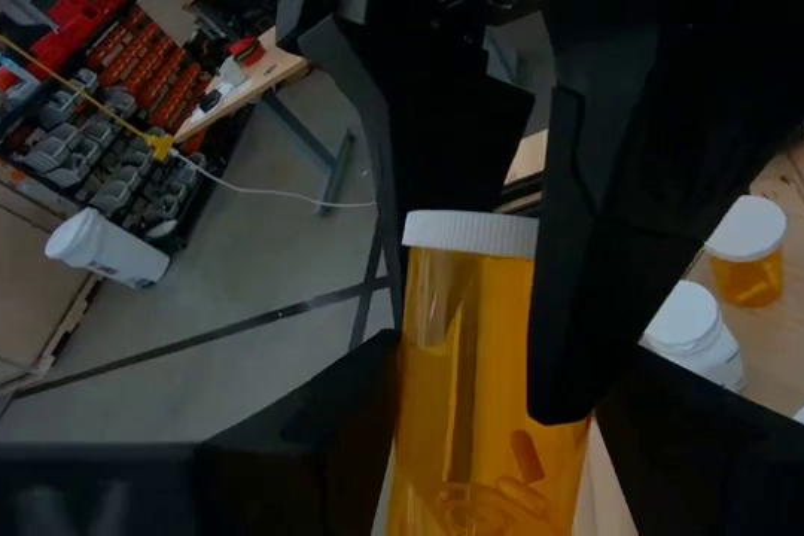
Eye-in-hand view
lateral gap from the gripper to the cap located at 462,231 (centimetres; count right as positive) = -0.9
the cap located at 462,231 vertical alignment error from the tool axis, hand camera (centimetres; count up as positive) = 3.3
